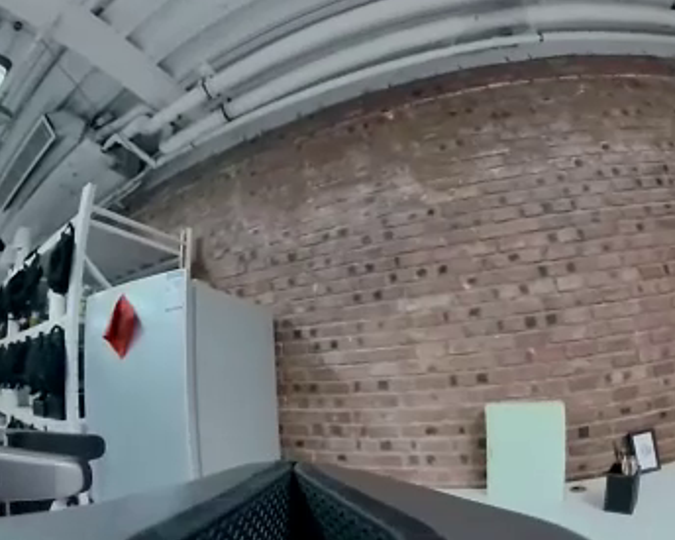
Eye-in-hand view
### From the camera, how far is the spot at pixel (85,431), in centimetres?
71.7 centimetres.

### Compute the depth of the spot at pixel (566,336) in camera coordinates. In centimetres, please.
92.2 centimetres.

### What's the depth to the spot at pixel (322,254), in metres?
1.296 metres.

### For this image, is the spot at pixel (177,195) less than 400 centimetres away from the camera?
Yep.

